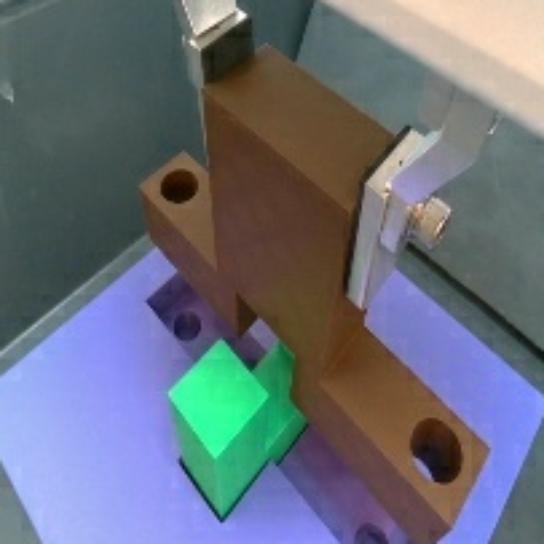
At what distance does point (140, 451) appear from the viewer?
0.211 metres

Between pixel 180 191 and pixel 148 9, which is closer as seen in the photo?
pixel 180 191

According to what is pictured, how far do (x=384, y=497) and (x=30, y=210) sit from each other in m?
0.267

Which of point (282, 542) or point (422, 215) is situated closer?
point (422, 215)

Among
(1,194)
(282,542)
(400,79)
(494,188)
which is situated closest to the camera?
(282,542)

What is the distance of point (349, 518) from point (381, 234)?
0.153 m

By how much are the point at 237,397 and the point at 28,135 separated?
0.694 feet

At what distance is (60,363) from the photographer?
234 millimetres

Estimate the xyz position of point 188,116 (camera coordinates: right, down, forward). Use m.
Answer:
(-0.071, -0.100, 0.361)

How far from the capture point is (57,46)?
0.907 feet

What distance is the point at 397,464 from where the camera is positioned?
14.8cm

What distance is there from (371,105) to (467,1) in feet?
1.087

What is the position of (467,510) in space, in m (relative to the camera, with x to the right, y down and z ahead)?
(0.098, 0.090, 0.205)

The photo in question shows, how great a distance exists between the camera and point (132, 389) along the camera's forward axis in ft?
0.748

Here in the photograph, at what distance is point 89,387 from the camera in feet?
0.746

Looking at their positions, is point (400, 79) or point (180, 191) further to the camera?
point (400, 79)

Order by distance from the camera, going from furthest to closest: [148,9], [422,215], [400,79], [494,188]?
1. [400,79]
2. [494,188]
3. [148,9]
4. [422,215]

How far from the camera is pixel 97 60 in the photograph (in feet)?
0.971

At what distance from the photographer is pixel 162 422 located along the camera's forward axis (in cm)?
22.0

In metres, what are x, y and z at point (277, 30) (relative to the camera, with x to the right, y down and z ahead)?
(0.005, -0.170, 0.400)

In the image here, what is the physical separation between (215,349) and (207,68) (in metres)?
0.087

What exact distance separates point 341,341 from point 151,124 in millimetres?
242

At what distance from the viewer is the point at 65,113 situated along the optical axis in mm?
290
